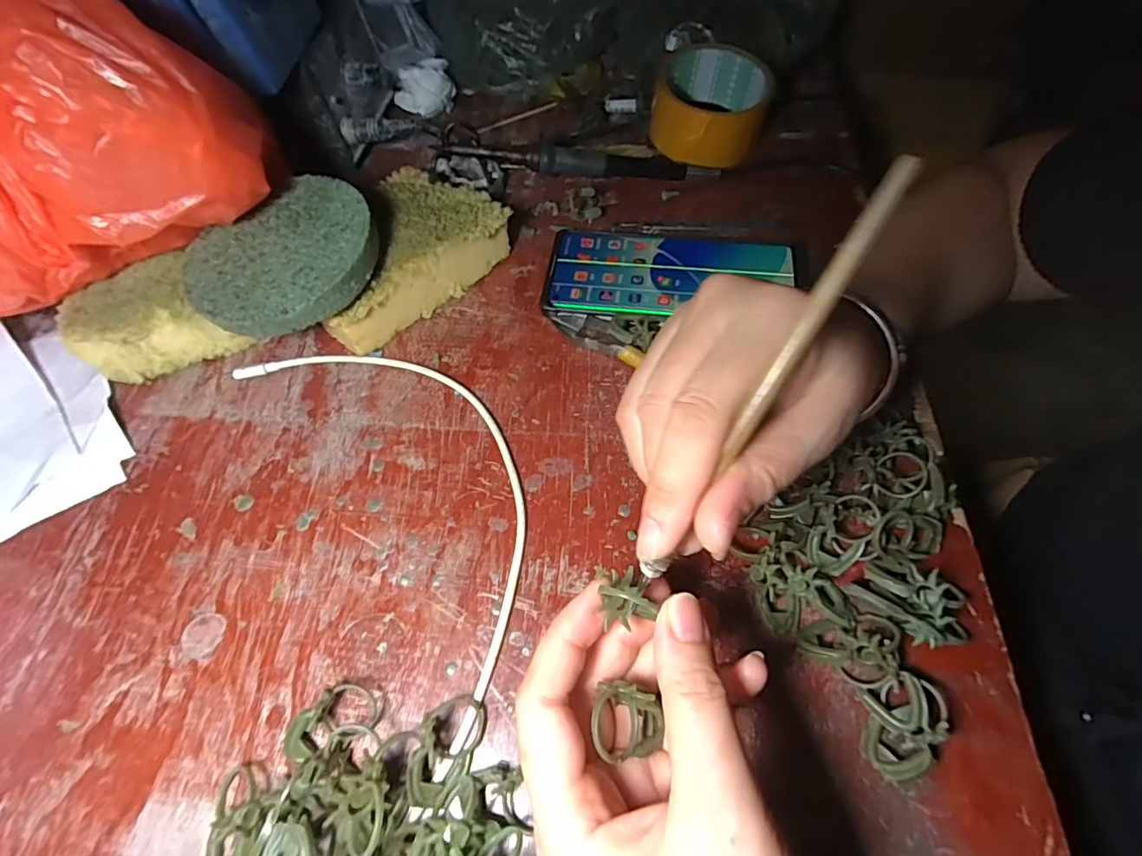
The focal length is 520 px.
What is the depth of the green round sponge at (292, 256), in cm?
29.5
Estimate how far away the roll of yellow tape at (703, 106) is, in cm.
40.8
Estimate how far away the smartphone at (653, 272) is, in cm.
34.8
